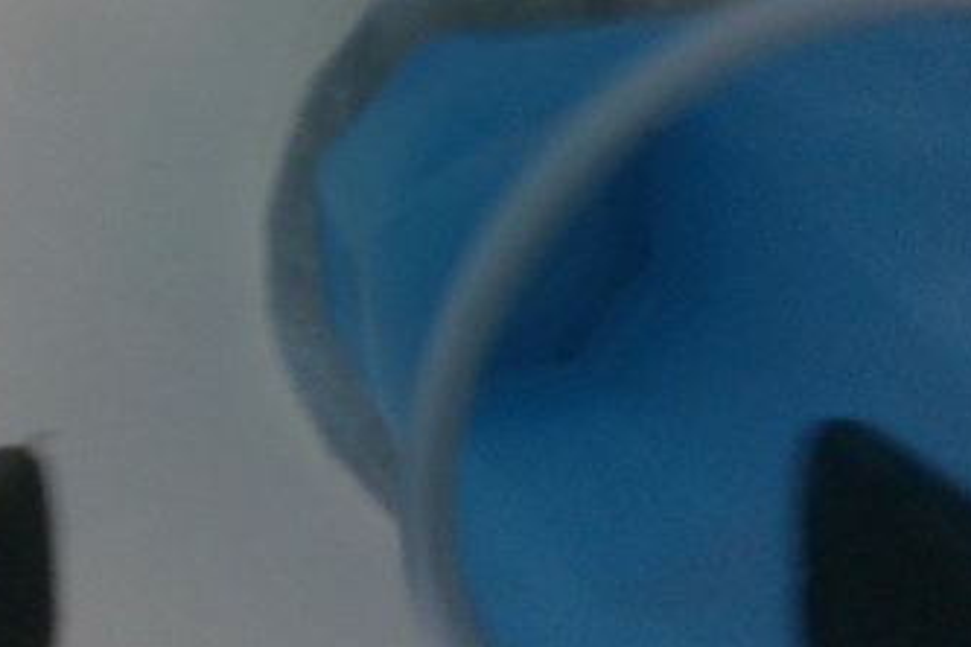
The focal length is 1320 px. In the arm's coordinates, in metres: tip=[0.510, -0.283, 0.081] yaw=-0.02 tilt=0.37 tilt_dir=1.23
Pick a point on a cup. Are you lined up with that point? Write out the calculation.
Cup: at (820, 257)
Where the gripper would land: (366, 397)
Gap right in the picture ≈ 0.067 m
Gap up in the picture ≈ 0.016 m
Picture right, in the arm's axes = (cos(yaw), sin(yaw)) = (cos(-0.02), sin(-0.02)) = (1.000, -0.020)
Picture up, in the arm's axes = (-sin(yaw), cos(yaw)) = (0.020, 1.000)
Move = gap right × picture right + gap up × picture up = 0.067 × (1.000, -0.020) + 0.016 × (0.020, 1.000) = (0.067, 0.015) m
Target = tip + move = (0.510, -0.283) + (0.067, 0.015) = (0.577, -0.268) m
Length of the move = √(0.067² + 0.015²) = 0.069 m
Lined up (within 0.02 m)? 0.069 ≥ 0.02, so no
